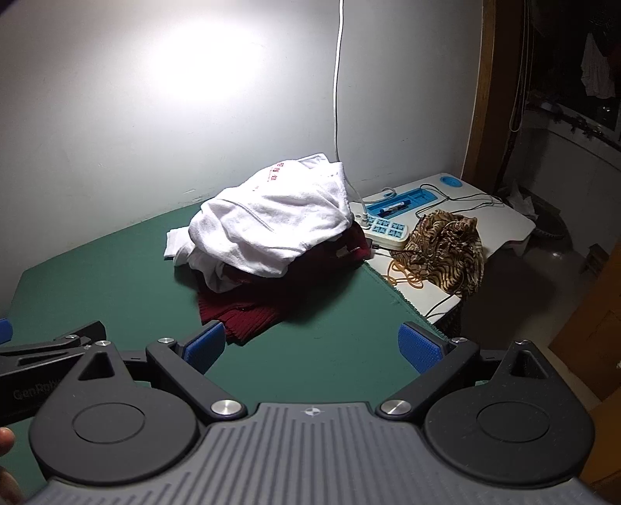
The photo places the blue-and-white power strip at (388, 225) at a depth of 76cm.
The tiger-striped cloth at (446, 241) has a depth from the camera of 65cm.
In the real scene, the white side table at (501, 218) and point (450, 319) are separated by 50cm, point to point.
